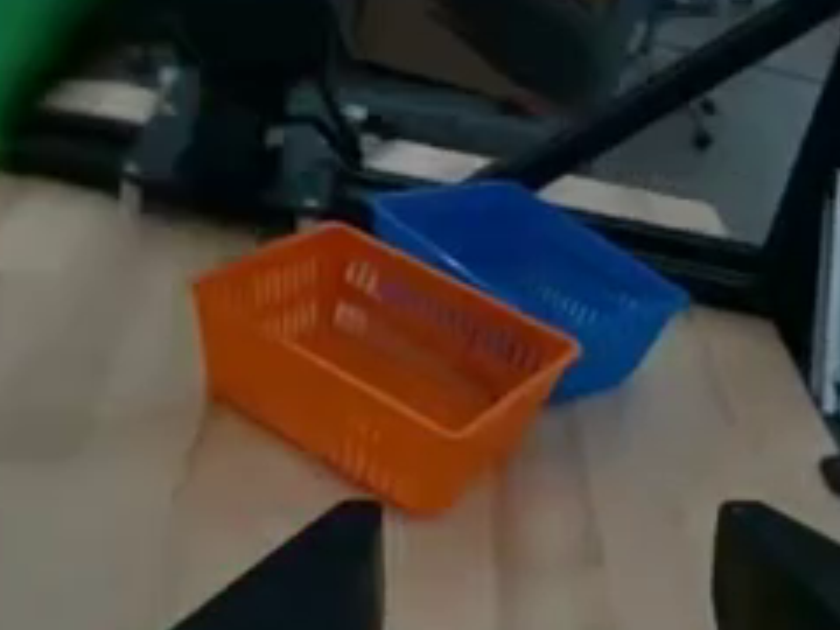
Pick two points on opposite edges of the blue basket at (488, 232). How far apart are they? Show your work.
Physical span: about 15.7 cm
Opposite edges: (447, 186), (636, 363)
Apparent span = sqrt((636 - 447)^2 + (363 - 186)^2) = 259 px
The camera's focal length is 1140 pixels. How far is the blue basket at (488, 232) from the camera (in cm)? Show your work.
Distance = focal length * physical span / apparent span = 1140 * 15.7 / 259 = 69.1 cm
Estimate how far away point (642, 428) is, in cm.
61.6
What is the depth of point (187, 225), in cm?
70.1
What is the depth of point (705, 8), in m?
3.689
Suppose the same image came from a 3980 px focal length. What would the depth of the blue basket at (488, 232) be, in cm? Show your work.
Distance = focal length * physical span / apparent span = 3980 * 15.7 / 259 = 241.3 cm
